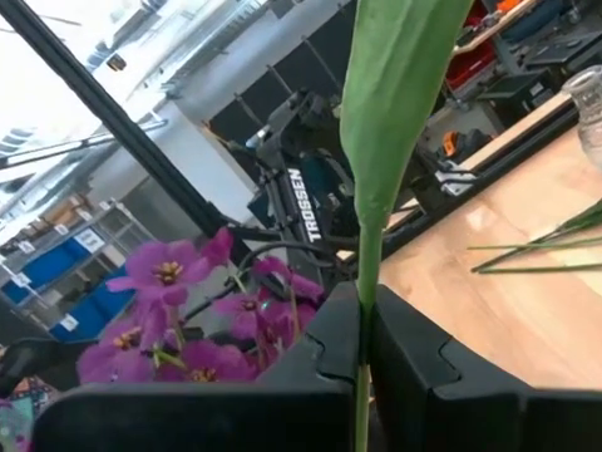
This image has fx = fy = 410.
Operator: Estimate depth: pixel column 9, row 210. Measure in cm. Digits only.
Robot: 426.3
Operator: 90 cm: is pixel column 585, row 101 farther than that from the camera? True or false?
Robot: False
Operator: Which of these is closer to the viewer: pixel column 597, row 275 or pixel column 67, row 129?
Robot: pixel column 597, row 275
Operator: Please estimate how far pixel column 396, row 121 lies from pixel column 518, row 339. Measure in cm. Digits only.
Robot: 41.6
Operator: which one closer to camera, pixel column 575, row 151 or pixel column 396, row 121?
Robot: pixel column 396, row 121
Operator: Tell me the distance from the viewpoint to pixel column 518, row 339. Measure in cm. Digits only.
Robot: 40.9
